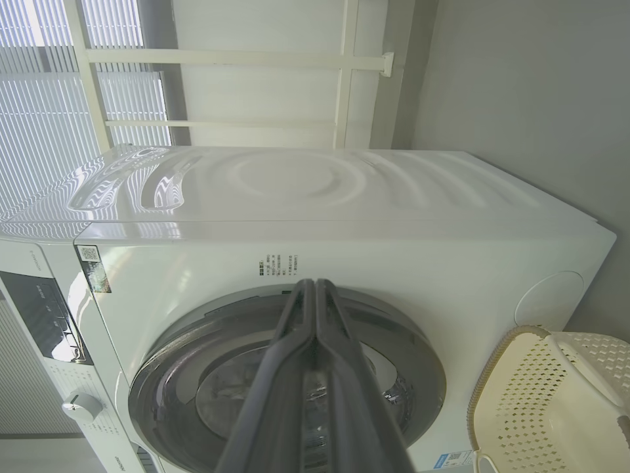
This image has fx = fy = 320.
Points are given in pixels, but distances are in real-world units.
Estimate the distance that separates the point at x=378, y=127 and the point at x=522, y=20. 531 mm
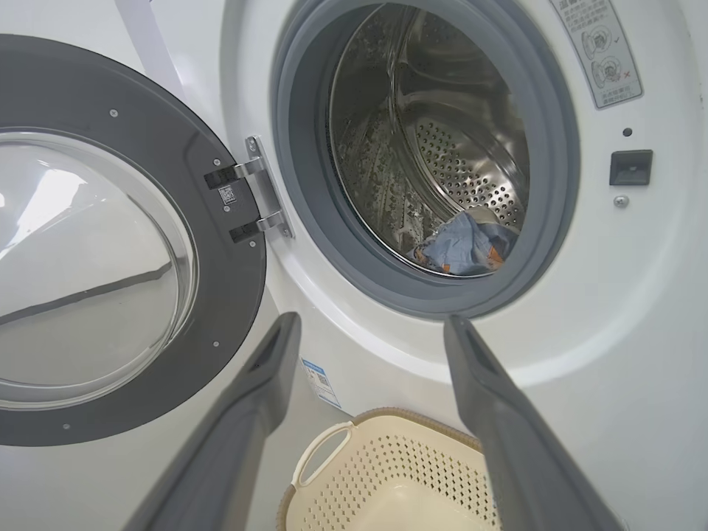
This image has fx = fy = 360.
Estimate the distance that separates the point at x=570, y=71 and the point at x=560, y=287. 156 mm
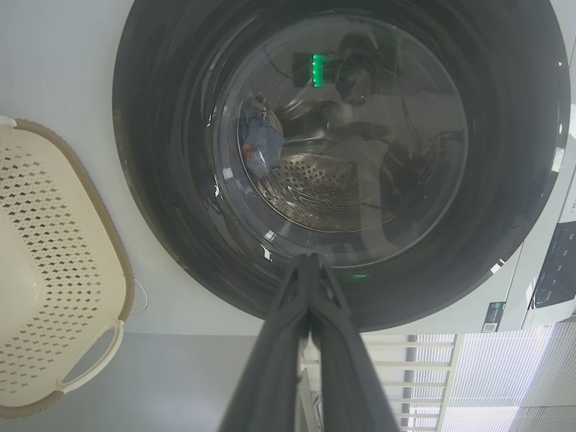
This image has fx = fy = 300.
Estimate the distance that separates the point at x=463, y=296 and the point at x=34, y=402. 497 mm
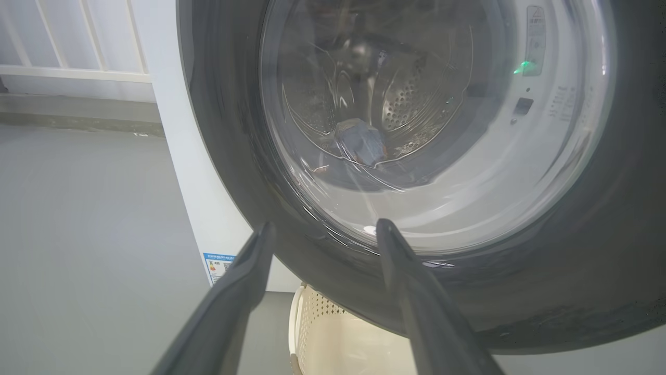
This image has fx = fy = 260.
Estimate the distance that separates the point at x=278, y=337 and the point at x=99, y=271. 431 mm
